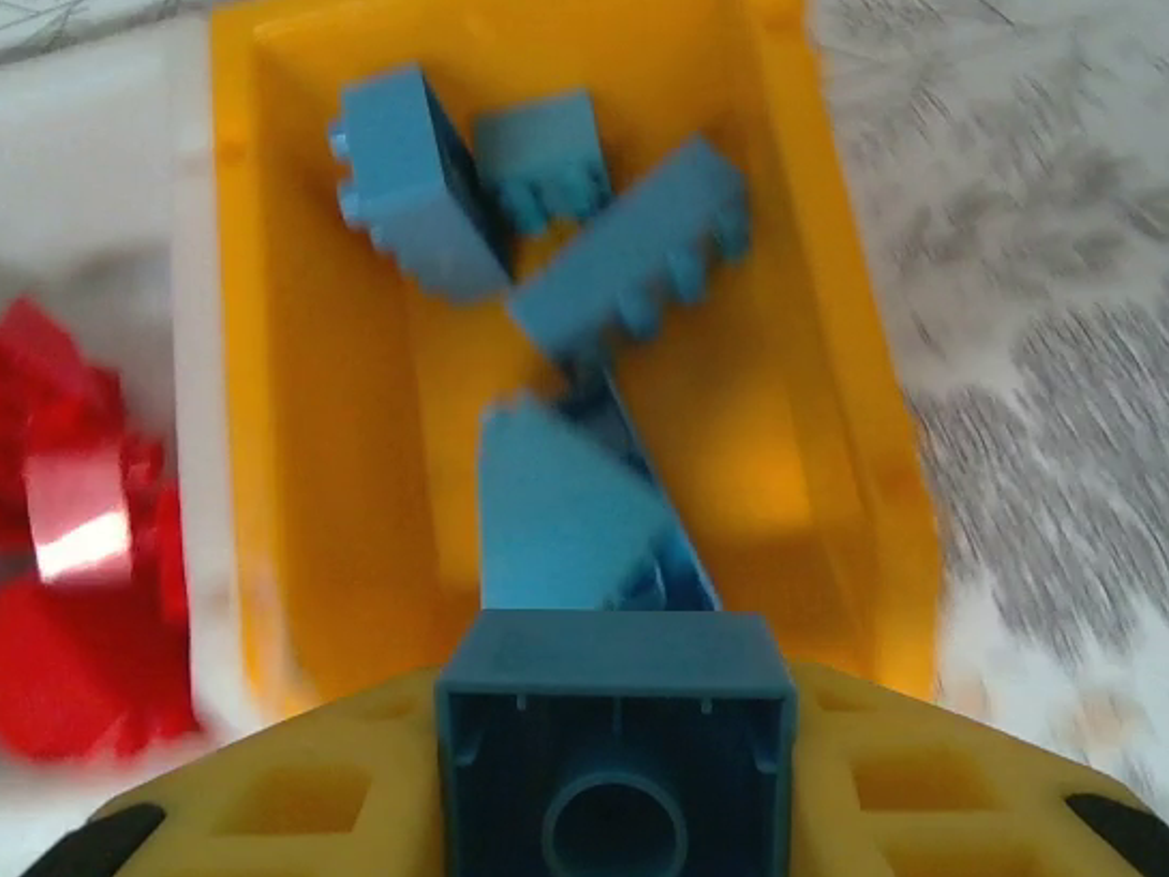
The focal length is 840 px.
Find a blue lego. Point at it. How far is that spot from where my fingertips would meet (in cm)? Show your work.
Where the fingertips would meet: at (611, 706), depth: about 9.3 cm
Blue lego: at (616, 742), depth: about 6.6 cm
Ahead = object depth - fingertip depth = 6.6 - 9.3 = -2.7 cm
Right of the fingertips: about 0.0 cm
Down from the fingertips: about -0.8 cm
Distance = sqrt(ahead^2 + right^2 + down^2) = sqrt((-2.7)^2 + 0.0^2 + (-0.8)^2) = 2.8 cm
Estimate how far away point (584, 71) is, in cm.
19.8
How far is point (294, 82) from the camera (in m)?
0.183
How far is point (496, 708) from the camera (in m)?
0.072
